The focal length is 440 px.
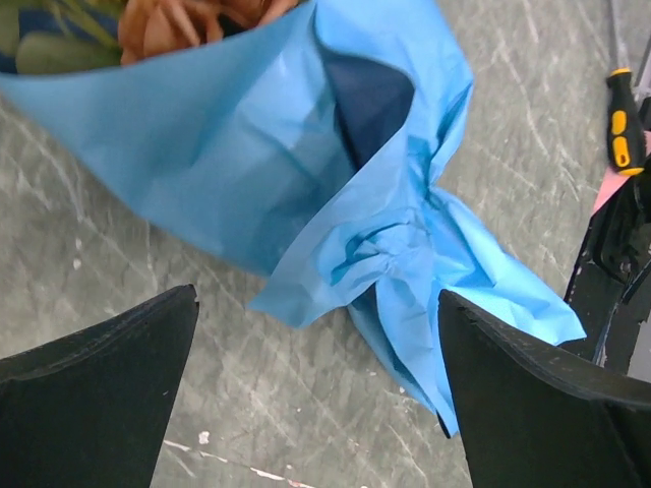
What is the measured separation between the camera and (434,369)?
23.0 cm

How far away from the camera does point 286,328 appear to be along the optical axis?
0.281 metres

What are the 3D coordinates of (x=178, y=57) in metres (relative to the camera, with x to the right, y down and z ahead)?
(-0.058, -0.074, 0.174)

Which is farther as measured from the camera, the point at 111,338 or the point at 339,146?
the point at 339,146

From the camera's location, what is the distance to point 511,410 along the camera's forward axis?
87 millimetres

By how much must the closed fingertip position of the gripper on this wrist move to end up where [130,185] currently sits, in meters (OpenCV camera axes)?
(-0.082, -0.044, 0.045)

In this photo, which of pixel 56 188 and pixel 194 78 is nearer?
pixel 194 78

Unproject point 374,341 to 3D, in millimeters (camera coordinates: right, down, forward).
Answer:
(32, 62, 280)

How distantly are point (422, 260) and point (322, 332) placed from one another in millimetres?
88

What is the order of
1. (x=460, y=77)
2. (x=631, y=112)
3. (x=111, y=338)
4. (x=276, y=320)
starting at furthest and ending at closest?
(x=631, y=112), (x=276, y=320), (x=460, y=77), (x=111, y=338)

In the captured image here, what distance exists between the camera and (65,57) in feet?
0.662

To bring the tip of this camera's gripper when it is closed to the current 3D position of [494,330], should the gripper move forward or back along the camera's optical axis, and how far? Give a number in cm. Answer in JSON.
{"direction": "back", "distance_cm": 4.7}

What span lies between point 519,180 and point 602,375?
32.9 cm

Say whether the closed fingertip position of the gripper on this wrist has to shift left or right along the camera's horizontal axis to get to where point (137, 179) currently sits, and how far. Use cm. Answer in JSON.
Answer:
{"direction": "left", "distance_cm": 8.0}

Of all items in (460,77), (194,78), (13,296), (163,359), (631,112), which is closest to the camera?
(163,359)

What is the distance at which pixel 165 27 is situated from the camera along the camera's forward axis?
7.05 inches

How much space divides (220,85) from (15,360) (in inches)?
5.72

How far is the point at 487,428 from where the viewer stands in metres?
0.100

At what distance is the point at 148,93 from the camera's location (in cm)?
17.7

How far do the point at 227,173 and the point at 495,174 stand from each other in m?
0.238

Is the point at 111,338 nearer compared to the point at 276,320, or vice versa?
the point at 111,338

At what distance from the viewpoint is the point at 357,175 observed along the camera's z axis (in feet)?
0.658

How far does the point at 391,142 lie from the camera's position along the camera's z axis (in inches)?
7.96

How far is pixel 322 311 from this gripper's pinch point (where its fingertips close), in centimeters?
4.8

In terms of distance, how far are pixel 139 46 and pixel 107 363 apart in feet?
0.480

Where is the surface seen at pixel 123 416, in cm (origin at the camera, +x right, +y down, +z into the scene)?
(-4.6, 3.9, 10.0)

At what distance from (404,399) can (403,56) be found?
0.232 meters
